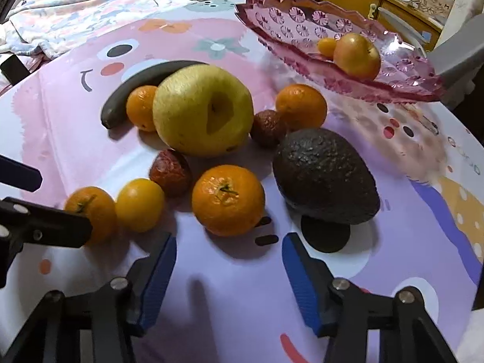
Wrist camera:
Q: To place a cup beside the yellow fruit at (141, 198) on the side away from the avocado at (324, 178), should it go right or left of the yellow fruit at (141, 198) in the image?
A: Left.
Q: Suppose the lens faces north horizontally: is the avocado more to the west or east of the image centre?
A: East.
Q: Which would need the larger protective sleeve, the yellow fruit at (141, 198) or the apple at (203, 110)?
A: The apple.
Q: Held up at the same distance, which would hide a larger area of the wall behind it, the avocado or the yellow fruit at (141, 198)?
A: The avocado.
